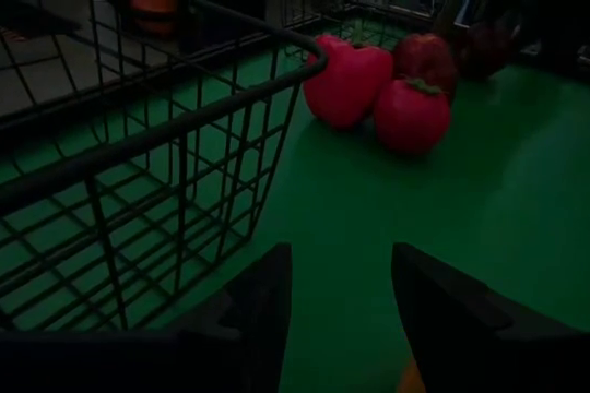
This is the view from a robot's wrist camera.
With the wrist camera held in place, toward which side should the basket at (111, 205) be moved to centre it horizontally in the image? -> Right.
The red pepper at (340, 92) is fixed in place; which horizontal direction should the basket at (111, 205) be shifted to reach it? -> Right.
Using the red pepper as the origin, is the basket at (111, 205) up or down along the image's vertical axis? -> Down.
